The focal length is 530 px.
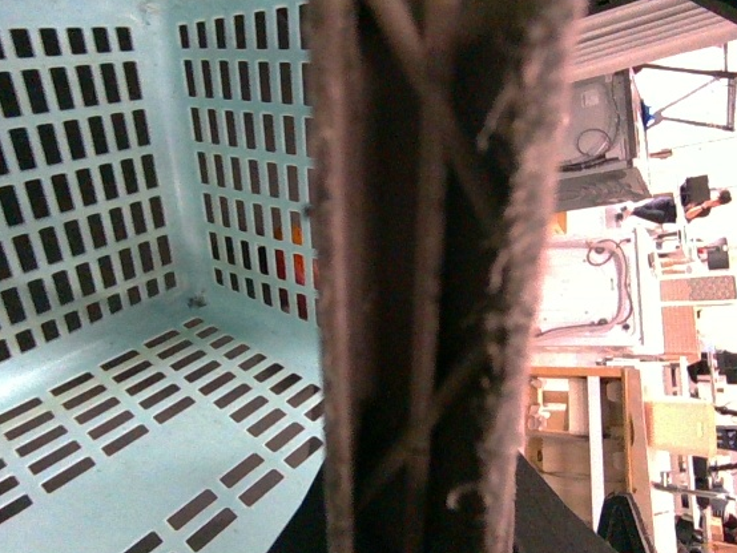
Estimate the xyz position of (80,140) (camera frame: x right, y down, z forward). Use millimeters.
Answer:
(-161, -76, 291)

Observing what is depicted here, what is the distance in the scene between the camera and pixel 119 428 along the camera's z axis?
0.287 metres

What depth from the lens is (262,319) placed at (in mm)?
360

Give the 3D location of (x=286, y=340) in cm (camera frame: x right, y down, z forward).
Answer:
(-5.4, 4.2, 34.8)

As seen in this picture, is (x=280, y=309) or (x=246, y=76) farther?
(x=280, y=309)

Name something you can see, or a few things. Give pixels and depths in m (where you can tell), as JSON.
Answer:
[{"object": "brownish latticed handle", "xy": [447, 271]}, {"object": "aqua slotted basket", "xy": [96, 285], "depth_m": 0.325}]

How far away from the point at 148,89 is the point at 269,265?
12.7 centimetres

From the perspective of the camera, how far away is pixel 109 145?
0.999ft

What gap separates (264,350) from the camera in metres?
0.346

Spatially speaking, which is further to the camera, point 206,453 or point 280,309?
point 280,309

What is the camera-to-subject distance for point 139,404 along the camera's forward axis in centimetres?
30.2

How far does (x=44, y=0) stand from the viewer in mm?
258

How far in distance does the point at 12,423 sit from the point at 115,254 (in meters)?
0.110

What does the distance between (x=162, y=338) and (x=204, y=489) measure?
12.9 centimetres

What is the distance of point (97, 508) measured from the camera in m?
0.247

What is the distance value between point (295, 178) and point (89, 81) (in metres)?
0.123

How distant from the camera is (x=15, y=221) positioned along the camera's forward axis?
279mm

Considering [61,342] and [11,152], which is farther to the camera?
[61,342]
